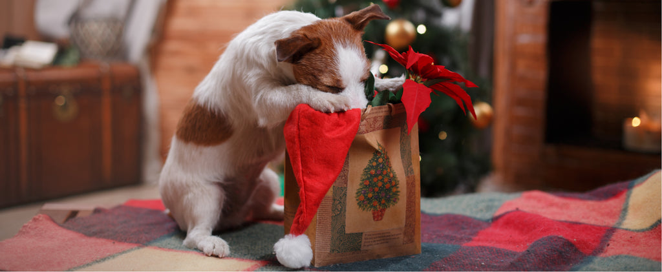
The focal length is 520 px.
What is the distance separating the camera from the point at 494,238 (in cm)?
144

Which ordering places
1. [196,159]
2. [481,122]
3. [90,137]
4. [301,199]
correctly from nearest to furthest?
[301,199] < [196,159] < [481,122] < [90,137]

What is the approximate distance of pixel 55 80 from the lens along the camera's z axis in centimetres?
275

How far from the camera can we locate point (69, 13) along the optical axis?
3170 millimetres

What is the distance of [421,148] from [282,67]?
1.53 m

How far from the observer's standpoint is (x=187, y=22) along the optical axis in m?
3.44

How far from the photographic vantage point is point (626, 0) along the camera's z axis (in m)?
2.78

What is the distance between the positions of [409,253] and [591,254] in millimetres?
442

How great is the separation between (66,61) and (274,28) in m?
2.12

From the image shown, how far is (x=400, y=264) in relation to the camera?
1231 mm

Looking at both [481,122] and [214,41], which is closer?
[481,122]

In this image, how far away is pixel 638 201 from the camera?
155 centimetres

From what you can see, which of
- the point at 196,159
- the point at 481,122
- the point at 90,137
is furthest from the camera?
the point at 90,137

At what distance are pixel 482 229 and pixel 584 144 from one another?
1.65m

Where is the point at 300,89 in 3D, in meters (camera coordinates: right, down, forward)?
(-0.07, -0.11, 1.20)

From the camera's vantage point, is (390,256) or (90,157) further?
(90,157)

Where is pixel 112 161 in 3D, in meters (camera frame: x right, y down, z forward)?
(-1.30, 0.15, 3.07)

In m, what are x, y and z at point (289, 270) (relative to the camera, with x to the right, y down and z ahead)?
(-0.09, 0.31, 1.19)

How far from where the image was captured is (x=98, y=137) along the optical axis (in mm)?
2988

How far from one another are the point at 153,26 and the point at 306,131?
8.48 ft

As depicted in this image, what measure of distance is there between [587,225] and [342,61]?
2.78 ft

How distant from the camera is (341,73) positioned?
3.94ft
